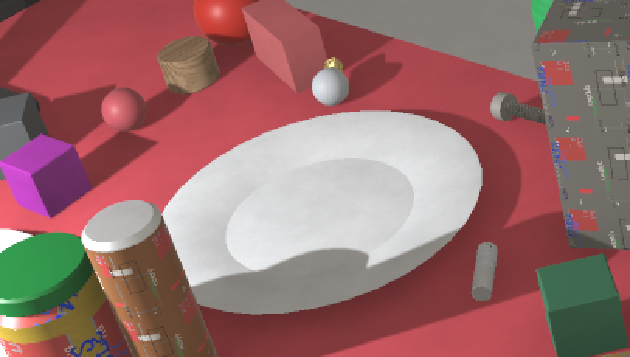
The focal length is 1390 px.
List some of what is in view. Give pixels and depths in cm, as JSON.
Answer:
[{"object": "cylinder", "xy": [188, 64], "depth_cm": 130.5}, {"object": "jar", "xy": [58, 326], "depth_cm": 92.0}]

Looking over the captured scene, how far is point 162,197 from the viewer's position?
118.1 cm

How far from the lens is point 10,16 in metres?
1.58

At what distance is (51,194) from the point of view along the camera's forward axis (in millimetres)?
1192

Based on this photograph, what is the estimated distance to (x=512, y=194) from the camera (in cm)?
105.4

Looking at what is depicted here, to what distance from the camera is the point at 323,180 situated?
1131mm

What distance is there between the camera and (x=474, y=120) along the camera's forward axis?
3.796ft

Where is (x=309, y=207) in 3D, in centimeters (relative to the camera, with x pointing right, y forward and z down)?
(-0.4, 110.4, 2.3)

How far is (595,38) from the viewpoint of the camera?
0.88 meters

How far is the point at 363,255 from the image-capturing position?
1032mm

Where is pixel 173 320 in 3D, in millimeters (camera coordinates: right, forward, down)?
(-93, 924, 93)

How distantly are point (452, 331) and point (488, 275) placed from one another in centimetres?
4.9
